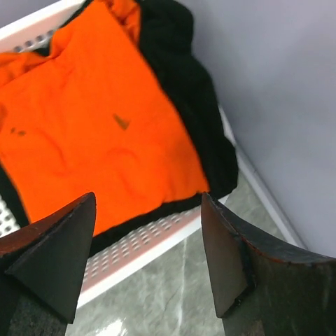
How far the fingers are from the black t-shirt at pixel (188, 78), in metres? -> about 0.126 m
